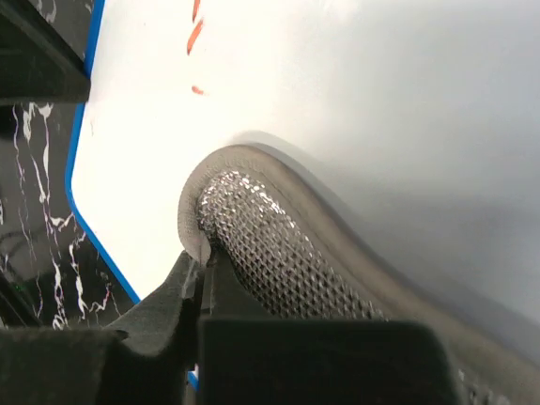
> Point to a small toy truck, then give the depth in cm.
Not in view.
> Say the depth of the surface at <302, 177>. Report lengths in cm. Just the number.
12.4
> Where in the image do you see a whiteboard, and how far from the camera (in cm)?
<391, 94>, 10.3 centimeters
